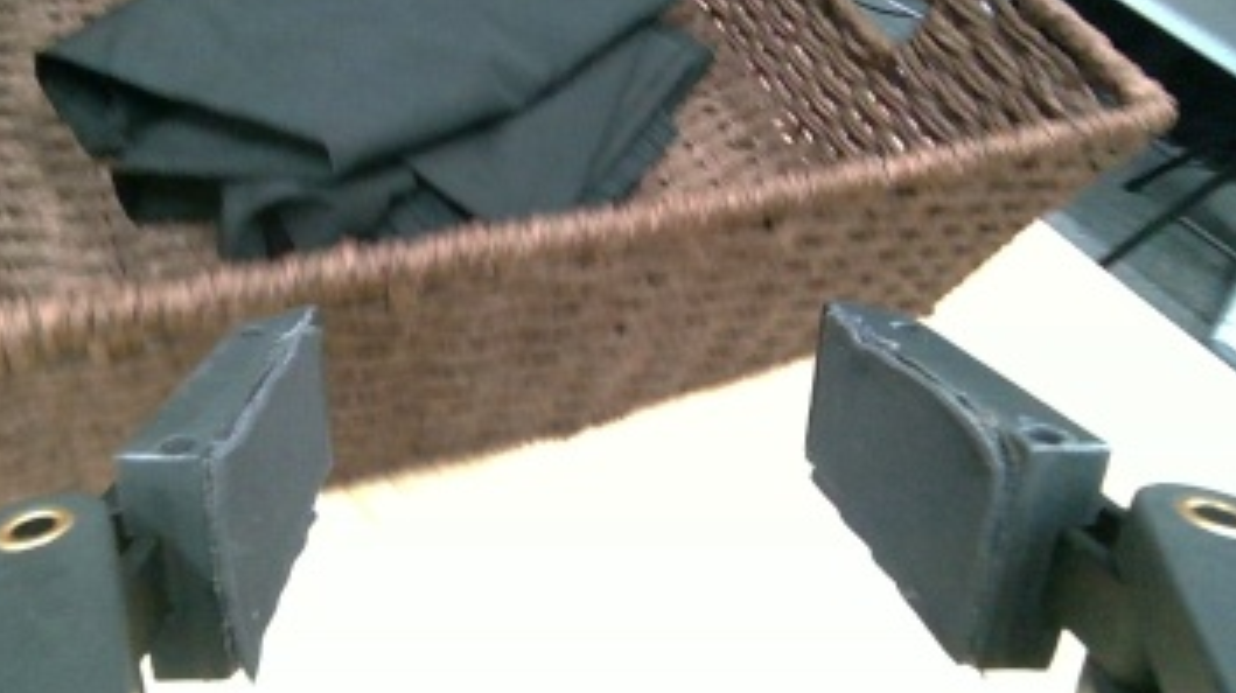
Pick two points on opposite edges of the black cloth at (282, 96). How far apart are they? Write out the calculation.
Real span: about 23.7 cm
Edges: (78, 137), (655, 22)
Span in pixels = sqrt((655 - 78)^2 + (137 - 22)^2) = 588 px
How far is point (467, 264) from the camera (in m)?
0.151
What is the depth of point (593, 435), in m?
0.272
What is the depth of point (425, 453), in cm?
23.7
